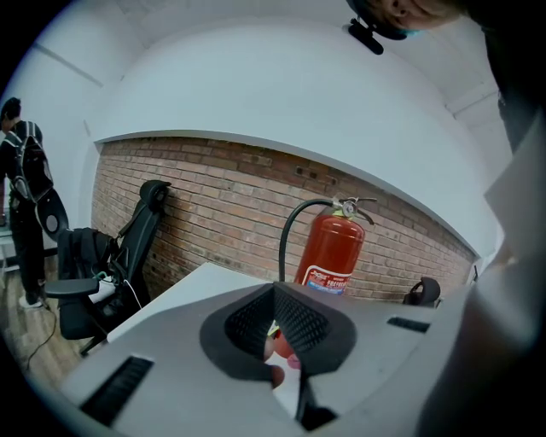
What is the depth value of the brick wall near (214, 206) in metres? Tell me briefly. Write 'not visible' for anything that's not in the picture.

0.684 m or so.

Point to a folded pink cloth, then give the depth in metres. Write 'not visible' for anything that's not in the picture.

not visible

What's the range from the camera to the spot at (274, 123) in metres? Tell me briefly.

About 0.498 m.

